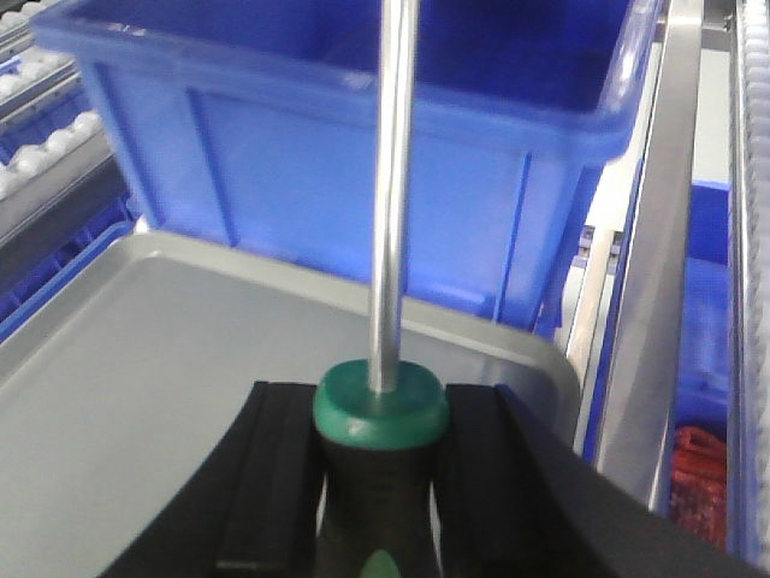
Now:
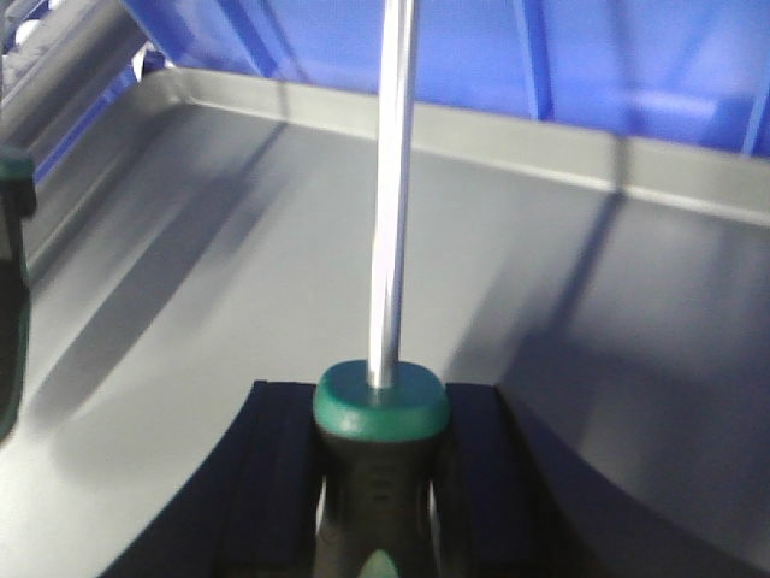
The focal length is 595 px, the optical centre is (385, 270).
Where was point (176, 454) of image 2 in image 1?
[173, 475]
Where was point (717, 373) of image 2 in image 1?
hidden
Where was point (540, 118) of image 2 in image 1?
hidden
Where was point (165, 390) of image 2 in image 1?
[161, 438]
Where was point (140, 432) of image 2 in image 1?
[143, 464]
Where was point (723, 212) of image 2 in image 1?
[484, 348]
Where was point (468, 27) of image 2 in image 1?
[367, 244]
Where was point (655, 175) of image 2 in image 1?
[453, 328]
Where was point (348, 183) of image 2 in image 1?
[284, 318]
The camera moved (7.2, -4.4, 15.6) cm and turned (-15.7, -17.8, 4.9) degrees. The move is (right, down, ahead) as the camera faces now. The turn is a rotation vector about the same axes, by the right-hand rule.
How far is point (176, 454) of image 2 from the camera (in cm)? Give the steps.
In image 1: (173, 475)
Lens distortion: small
Without the rotation = (173, 475) rotated by (15.7, 17.8, -4.9) degrees = (382, 305)
Parallax in x = 382 − 176 = 206 px
Pixels from centre = 382 − 385 = -3 px
Depth = (focal length × move right − pixels from centre × move ahead) ÷ parallax = (595 × 7.2 − (-3) × 15.6) ÷ 206 = (4284 − (-46.8)) ÷ 206 = 4330.8 ÷ 206 = 21.0 cm
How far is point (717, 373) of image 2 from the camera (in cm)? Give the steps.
In image 1: hidden, so can't triangulate
Estimated depth ≈ 16.7 cm
